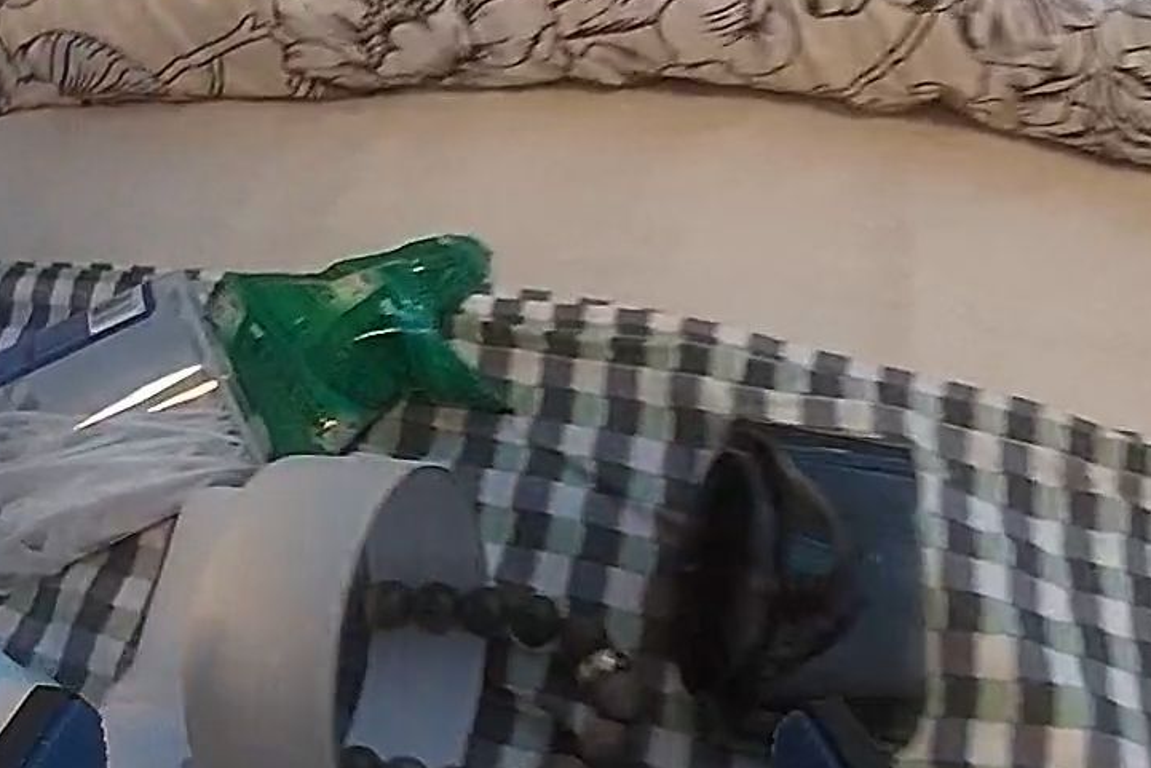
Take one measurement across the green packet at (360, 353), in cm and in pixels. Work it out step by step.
Actual size: about 4.3 cm
Opposite edges: (344, 261), (373, 419)
Size in the image = sqrt((373 - 344)^2 + (419 - 261)^2) = 161 px
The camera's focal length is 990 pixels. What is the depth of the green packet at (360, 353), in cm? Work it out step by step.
Distance = focal length * actual size / size in the image = 990 * 4.3 / 161 = 26.4 cm
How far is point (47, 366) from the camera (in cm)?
23.0
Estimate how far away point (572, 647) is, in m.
0.218
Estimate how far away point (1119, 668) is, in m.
0.187
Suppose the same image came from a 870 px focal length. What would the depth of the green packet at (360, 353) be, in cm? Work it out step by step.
Distance = focal length * actual size / size in the image = 870 * 4.3 / 161 = 23.2 cm
